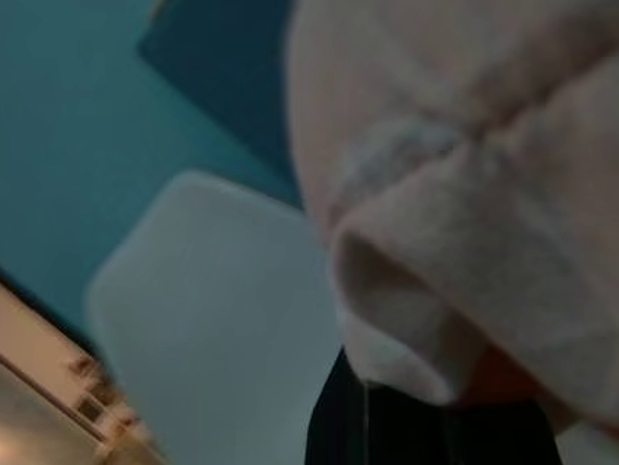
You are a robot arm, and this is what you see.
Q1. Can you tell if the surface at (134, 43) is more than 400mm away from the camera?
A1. Yep

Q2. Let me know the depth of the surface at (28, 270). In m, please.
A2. 0.937m

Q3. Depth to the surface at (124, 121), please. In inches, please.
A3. 35.1in

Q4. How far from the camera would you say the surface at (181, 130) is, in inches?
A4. 34.8in

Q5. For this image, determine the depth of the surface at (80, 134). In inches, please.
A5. 35.5in

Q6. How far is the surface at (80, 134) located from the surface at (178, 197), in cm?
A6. 17.5cm

